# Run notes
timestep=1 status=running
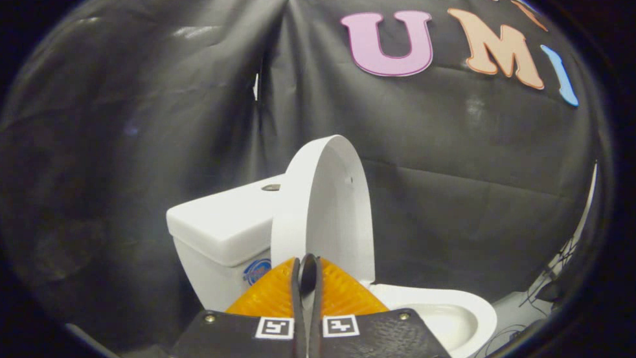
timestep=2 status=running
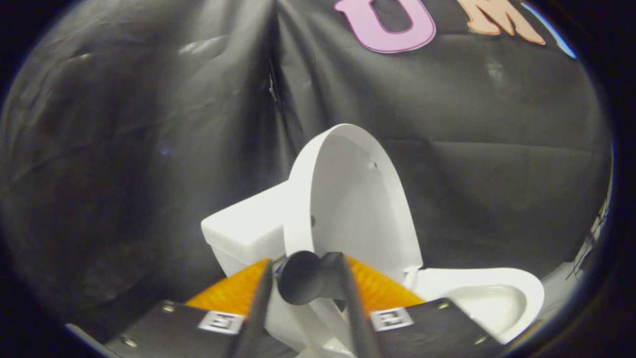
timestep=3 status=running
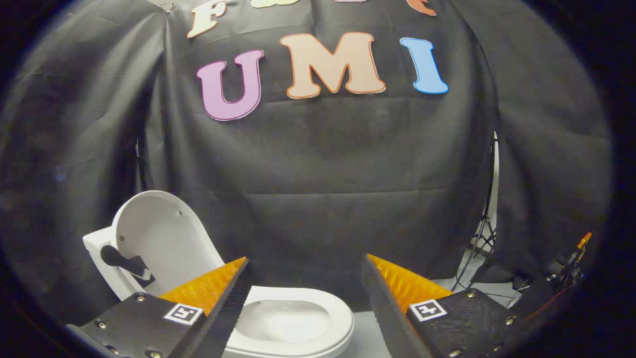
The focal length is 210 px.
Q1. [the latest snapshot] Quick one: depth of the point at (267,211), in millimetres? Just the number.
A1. 779

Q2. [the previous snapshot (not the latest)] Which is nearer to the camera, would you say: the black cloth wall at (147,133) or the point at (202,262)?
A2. black cloth wall at (147,133)

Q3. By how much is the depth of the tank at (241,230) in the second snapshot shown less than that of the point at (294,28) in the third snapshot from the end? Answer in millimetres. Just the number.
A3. 440

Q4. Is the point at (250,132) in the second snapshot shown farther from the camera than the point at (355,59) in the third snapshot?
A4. nope

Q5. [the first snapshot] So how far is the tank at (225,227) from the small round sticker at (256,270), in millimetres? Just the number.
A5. 63

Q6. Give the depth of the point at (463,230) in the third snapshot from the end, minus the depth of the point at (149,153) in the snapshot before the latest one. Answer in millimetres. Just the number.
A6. 167

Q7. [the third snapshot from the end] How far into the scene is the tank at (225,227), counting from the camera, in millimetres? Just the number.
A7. 186

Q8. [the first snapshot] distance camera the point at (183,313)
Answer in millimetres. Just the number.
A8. 406

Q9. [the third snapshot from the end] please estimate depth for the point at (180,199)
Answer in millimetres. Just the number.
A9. 438

